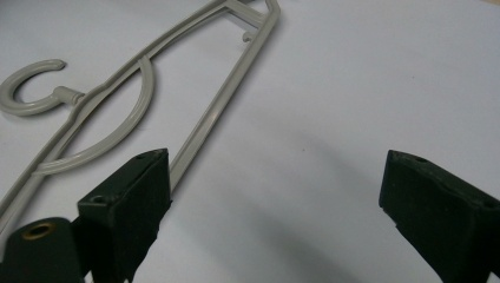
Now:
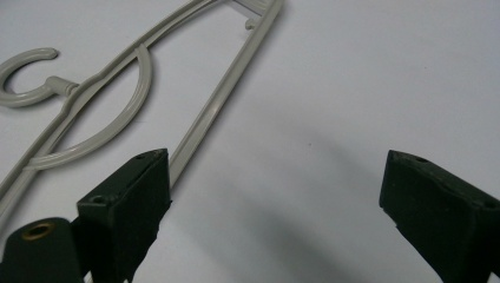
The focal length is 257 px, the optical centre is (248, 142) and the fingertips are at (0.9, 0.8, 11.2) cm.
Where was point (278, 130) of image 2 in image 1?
[276, 135]
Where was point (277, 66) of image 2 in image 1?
[274, 75]
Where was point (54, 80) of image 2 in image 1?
[62, 90]
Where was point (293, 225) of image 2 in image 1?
[291, 226]
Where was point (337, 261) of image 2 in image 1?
[334, 260]
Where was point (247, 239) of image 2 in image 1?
[245, 240]
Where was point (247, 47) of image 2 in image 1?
[245, 57]
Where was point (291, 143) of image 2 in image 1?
[289, 148]
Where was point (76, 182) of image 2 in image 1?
[81, 186]
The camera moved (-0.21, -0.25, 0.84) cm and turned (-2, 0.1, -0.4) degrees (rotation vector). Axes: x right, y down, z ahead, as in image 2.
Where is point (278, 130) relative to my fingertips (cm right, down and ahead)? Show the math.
Match in image 1: (276, 135)
Lens distortion: small
Corrected for the turn = (276, 135) rotated by (2, -0.1, 0.4) degrees = (276, 126)
Disparity in y = 126 - 130 = -4 px, too small to triangulate
Depth by eye ≈ 17.6 cm
Right of the camera = (x - centre x) * depth / focal length = (278 - 248) * 17.6 / 257 = 2.1 cm
Down from the camera = (y - centre y) * depth / focal length = (130 - 142) * 17.6 / 257 = -0.8 cm
From the fingertips = (right, down, depth) - fingertips = (2.1, -0.8, 17.6) - (0.9, 0.8, 11.2) = (1.2, -1.6, 6.4) cm
Between the fingers? no
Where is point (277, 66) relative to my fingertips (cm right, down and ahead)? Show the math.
Match in image 1: (274, 75)
Lens distortion: small
Corrected for the turn = (274, 75) rotated by (2, -0.1, 0.4) degrees = (274, 66)
Disparity in x = 274 - 277 = -3 px, too small to triangulate
Depth by eye ≈ 20.3 cm
Right of the camera = (x - centre x) * depth / focal length = (277 - 248) * 20.3 / 257 = 2.3 cm
Down from the camera = (y - centre y) * depth / focal length = (66 - 142) * 20.3 / 257 = -6.0 cm
From the fingertips = (right, down, depth) - fingertips = (2.3, -6.0, 20.3) - (0.9, 0.8, 11.2) = (1.4, -6.8, 9.1) cm
Between the fingers? no
